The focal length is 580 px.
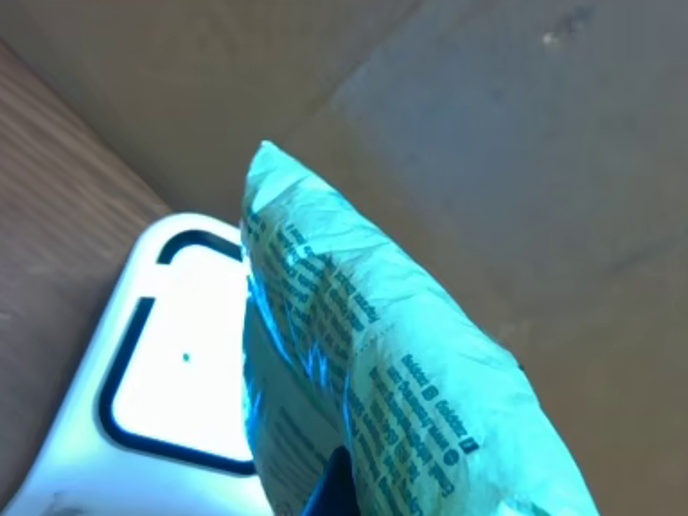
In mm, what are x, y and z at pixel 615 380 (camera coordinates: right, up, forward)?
(137, -62, 277)

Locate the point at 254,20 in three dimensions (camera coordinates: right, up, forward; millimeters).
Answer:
(-39, 107, 271)

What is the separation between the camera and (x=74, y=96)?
0.342 m

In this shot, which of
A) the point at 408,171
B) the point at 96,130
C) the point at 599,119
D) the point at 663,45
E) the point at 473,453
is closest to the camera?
the point at 473,453

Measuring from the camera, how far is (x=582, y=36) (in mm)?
208

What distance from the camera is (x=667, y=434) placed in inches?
10.99

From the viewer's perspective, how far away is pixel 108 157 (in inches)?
13.33

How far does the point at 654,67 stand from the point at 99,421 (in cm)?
23.1

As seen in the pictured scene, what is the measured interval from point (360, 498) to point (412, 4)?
0.208 meters

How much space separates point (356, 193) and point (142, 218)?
0.121 meters

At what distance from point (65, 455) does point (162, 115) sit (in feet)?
0.612

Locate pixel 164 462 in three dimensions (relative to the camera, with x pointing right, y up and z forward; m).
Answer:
(-0.062, -0.072, 0.212)

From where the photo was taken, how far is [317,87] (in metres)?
0.272

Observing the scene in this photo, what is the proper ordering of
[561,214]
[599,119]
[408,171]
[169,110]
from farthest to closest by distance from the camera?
[169,110], [408,171], [561,214], [599,119]

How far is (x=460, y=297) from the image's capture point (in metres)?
0.295

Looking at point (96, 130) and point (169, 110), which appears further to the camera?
point (96, 130)

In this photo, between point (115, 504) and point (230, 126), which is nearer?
point (115, 504)

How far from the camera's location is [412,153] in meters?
0.266

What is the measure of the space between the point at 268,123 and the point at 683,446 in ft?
0.878

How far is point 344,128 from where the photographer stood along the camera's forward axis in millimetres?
277

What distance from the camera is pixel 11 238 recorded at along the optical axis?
28.9cm

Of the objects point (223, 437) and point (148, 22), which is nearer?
point (223, 437)

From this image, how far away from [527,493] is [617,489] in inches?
12.03
